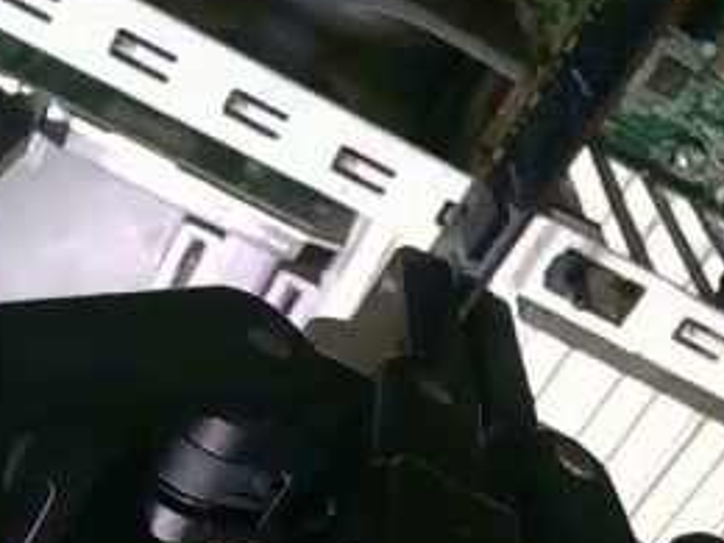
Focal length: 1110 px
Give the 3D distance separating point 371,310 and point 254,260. 0.249m.
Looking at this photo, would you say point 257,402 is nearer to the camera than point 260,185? Yes.
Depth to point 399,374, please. 0.119m.
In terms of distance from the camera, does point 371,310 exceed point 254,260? No.
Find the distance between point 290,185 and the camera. 0.324m.
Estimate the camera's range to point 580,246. 0.211m.
